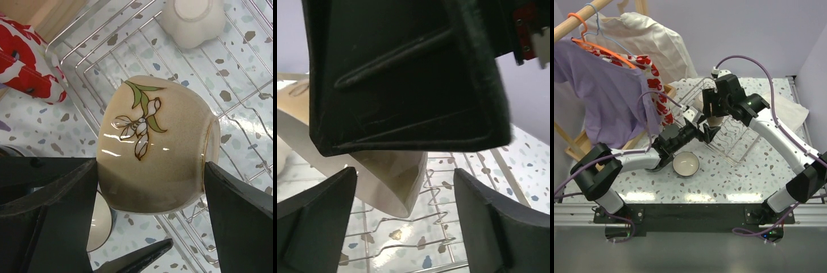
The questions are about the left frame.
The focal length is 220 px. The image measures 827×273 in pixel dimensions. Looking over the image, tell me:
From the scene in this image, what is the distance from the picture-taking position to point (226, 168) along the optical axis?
1.202 ft

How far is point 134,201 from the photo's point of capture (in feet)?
0.451

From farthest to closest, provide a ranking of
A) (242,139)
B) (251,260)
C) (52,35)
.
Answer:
(52,35), (242,139), (251,260)

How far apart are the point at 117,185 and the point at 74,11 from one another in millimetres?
376

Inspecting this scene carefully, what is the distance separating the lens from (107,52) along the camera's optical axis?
1.317ft

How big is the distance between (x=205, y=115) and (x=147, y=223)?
311 millimetres

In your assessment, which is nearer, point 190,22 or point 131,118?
point 131,118

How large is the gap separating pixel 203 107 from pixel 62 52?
1.171ft

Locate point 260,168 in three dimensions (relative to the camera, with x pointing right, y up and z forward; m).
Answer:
(0.206, -0.053, 0.355)

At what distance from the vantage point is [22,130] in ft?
1.443

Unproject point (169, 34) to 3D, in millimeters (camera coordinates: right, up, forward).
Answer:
(56, 173, 379)

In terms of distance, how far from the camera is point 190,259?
0.382 meters

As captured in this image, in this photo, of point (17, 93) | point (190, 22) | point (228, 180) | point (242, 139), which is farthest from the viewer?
point (17, 93)

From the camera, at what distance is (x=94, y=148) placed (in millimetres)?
412

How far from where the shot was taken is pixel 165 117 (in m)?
0.130

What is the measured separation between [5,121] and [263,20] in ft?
1.620

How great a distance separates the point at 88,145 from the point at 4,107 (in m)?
0.183

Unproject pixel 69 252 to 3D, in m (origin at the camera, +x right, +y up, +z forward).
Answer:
(-0.029, -0.051, 0.098)

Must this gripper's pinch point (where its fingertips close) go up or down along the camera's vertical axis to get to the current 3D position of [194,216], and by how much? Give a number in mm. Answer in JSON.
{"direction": "down", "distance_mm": 118}

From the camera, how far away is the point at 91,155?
41.4cm

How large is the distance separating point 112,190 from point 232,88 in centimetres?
30.3

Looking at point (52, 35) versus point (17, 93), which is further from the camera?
point (17, 93)

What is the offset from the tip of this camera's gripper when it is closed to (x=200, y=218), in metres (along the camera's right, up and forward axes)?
(0.102, -0.122, 0.228)

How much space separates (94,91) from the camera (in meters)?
0.408

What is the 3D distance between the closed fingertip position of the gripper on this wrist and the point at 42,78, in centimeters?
20.0

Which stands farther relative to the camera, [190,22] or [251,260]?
[190,22]

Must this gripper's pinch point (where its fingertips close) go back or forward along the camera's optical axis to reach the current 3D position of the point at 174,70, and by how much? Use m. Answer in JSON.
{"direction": "forward", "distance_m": 0.230}
